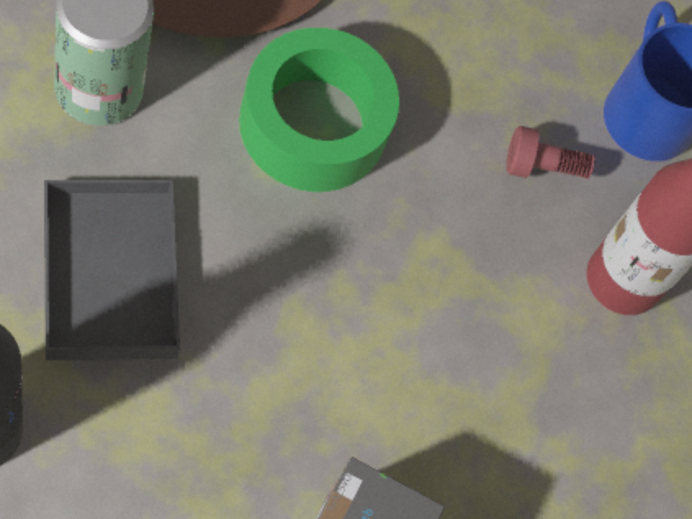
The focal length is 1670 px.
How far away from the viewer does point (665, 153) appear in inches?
50.70

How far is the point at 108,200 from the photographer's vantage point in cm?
120.5

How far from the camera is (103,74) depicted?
1155mm

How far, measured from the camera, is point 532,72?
4.307ft

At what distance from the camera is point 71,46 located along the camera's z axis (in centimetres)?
113.5

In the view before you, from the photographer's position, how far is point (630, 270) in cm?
118.4
